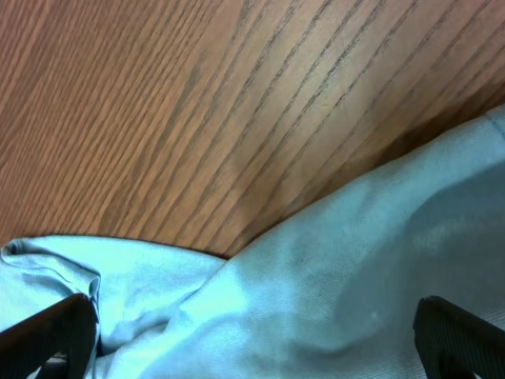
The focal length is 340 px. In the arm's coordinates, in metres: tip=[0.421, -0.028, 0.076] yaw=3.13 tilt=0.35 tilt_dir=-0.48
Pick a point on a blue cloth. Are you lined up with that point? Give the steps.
Blue cloth: pixel (460, 225)
Spot straight below the gripper: (304, 222)
Offset right in the picture ≈ 0.064 m
Offset up in the picture ≈ 0.008 m
Picture right, in the arm's axes = (cos(yaw), sin(yaw)) = (cos(3.13), sin(3.13)) = (-1.000, 0.012)
Picture up, in the arm's axes = (-sin(yaw), cos(yaw)) = (-0.012, -1.000)
Move = offset right × picture right + offset up × picture up = 0.064 × (-1.000, 0.012) + 0.008 × (-0.012, -1.000) = (-0.064, -0.007) m
Target = tip + move = (0.421, -0.028) + (-0.064, -0.007) = (0.357, -0.035) m
Length of the move = √((-0.064)² + (-0.007)²) = 0.064 m
Lined up (within 0.02 m)? 0.064 ≥ 0.02, so no
